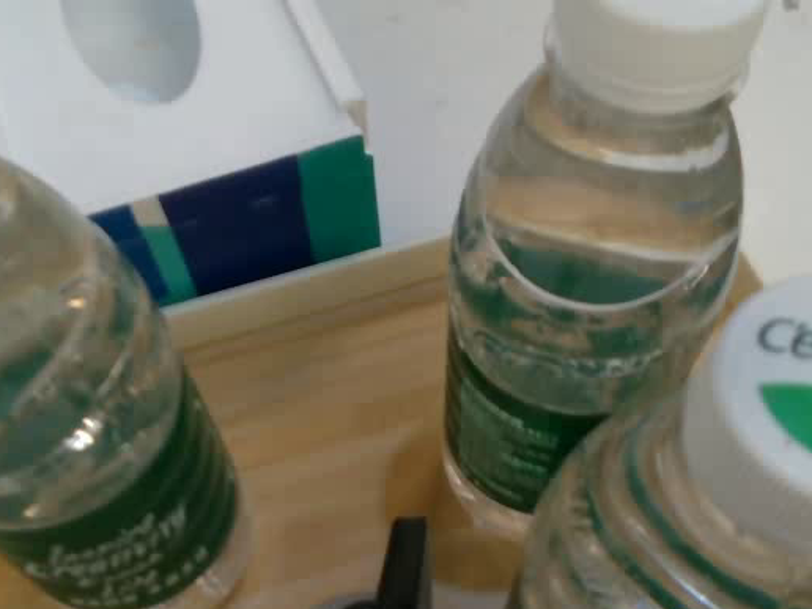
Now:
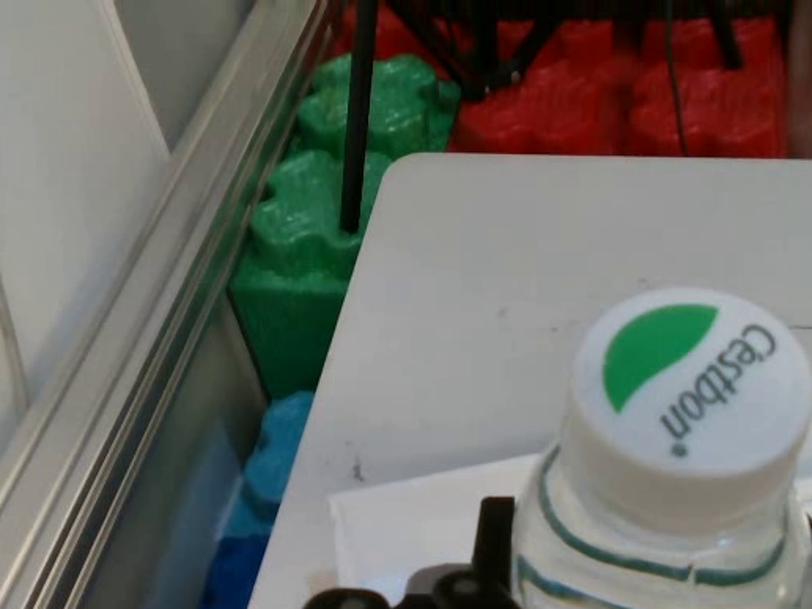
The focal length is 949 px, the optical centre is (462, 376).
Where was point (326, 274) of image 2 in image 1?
out of view
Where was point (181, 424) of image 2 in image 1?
out of view
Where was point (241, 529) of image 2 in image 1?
out of view
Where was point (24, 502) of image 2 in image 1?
out of view
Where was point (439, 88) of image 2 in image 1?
out of view
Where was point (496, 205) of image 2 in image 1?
out of view
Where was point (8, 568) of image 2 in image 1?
out of view
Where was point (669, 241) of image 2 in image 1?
out of view
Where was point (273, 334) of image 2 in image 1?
out of view
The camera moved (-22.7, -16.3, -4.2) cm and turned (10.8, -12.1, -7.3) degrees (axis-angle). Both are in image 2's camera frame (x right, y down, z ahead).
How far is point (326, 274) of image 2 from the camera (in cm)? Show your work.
Match in image 1: out of view, so can't triangulate
Depth by eye ≈ 77.7 cm
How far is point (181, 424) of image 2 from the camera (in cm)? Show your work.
Match in image 1: out of view, so can't triangulate
Depth by eye ≈ 88.3 cm
